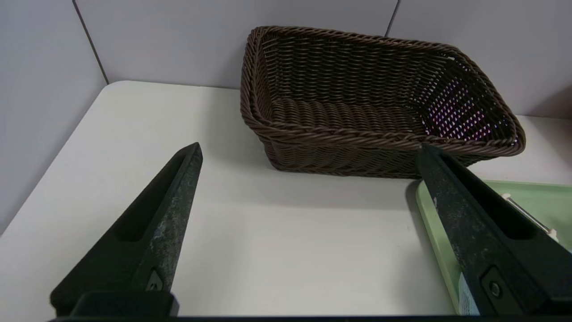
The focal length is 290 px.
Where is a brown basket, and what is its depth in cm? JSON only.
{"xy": [380, 107], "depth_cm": 43.9}
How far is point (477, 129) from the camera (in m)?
0.340
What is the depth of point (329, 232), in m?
0.309
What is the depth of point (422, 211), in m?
0.328
